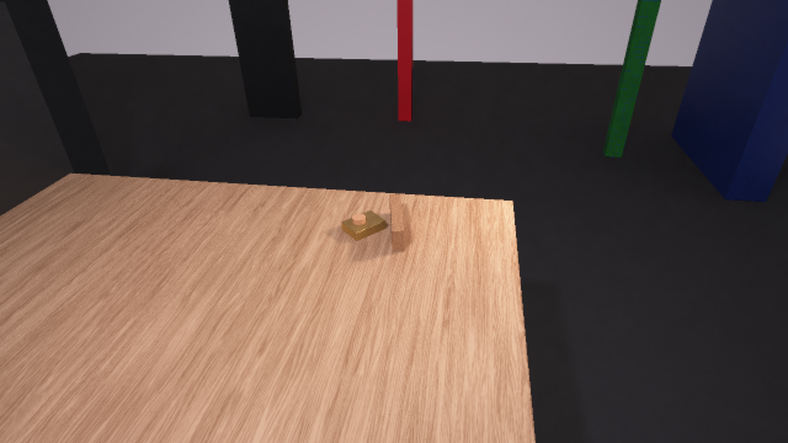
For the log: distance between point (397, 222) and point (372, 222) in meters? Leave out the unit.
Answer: 0.073
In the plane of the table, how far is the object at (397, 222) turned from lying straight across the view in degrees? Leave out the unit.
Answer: 88
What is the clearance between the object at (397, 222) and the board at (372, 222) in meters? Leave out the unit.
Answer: 0.010
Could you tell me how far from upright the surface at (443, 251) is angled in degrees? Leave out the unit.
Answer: 90
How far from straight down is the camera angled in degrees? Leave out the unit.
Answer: 58
